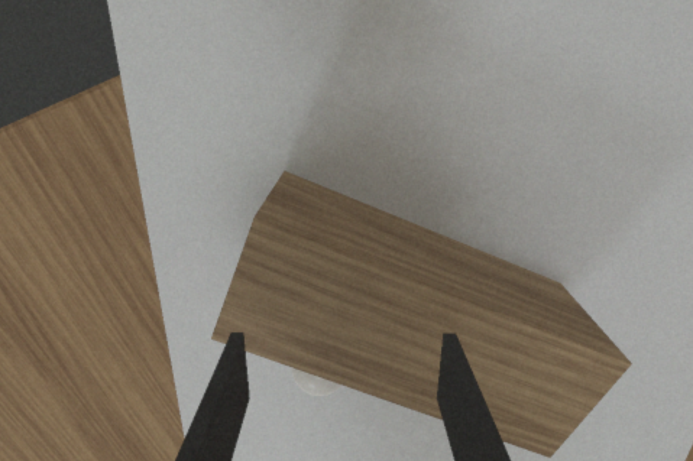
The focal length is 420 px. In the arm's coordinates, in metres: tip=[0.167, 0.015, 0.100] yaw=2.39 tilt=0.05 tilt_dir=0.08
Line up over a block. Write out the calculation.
Block: pixel (395, 307)
Spot straight below the gripper: (346, 300)
Gap right in the image: about 0.017 m
Gap up in the image: about -0.002 m
Image right, in the arm's axes = (cos(yaw), sin(yaw)) = (cos(2.39), sin(2.39)) = (-0.731, 0.683)
Image up, in the arm's axes = (-sin(yaw), cos(yaw)) = (-0.683, -0.731)
Move = gap right * image right + gap up * image up = 0.017 * (-0.731, 0.683) + (-0.002) * (-0.683, -0.731) = (-0.011, 0.013) m
Target = tip + move = (0.167, 0.015) + (-0.011, 0.013) = (0.156, 0.028) m
Length of the move = sqrt((-0.011)^2 + 0.013^2) = 0.017 m
Lined up before the move (within 0.02 m)? 0.017 < 0.02, so yes
